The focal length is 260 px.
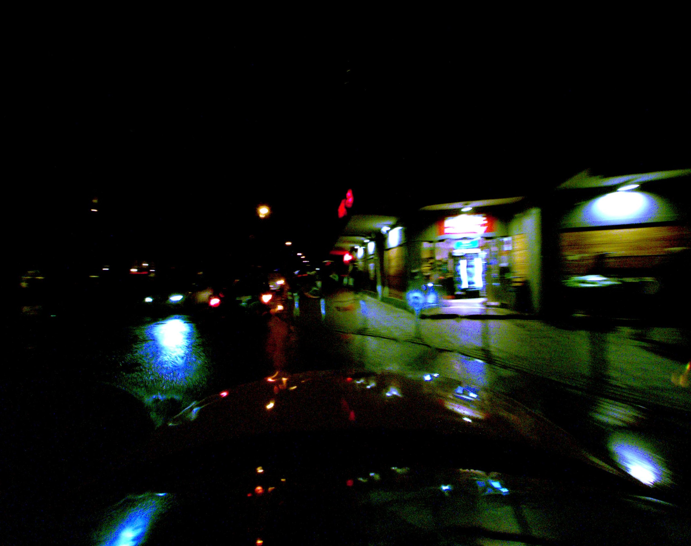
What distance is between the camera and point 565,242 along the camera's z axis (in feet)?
22.8

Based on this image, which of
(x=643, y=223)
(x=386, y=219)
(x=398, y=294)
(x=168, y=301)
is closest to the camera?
(x=643, y=223)

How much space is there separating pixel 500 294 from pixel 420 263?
271cm

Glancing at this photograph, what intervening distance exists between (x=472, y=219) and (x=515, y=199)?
1.29m

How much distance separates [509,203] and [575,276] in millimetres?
2868

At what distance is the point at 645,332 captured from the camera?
499cm

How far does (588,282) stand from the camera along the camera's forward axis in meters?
6.18

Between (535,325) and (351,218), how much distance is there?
658cm

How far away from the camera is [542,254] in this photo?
705cm

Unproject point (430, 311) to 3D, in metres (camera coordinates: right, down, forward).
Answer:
(2.70, 1.34, 8.74)

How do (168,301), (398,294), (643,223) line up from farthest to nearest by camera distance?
(168,301)
(398,294)
(643,223)

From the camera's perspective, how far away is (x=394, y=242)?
10.5 metres

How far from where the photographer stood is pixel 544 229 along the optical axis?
23.1 ft

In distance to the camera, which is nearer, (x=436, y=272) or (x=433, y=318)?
(x=433, y=318)

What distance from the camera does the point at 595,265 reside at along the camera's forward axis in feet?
22.0

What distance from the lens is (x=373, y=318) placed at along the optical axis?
27.1 feet

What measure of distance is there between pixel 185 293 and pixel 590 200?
1617 centimetres

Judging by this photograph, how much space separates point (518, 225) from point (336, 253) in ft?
62.7

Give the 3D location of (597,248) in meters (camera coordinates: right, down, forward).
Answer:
(6.47, -0.59, 6.77)

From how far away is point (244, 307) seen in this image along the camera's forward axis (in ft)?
25.8

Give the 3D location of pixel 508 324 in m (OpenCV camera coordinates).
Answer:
(4.09, 1.35, 6.69)

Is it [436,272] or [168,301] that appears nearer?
[436,272]

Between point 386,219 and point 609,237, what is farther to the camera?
point 386,219
